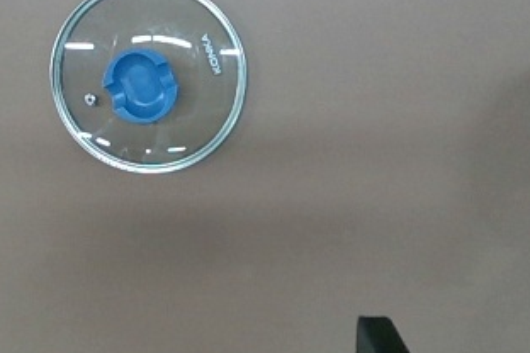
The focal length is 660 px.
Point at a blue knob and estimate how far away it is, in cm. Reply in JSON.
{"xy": [140, 80], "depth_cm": 53.1}
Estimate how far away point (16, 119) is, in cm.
59.1
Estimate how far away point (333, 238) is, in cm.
59.4
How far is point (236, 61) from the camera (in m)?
0.574
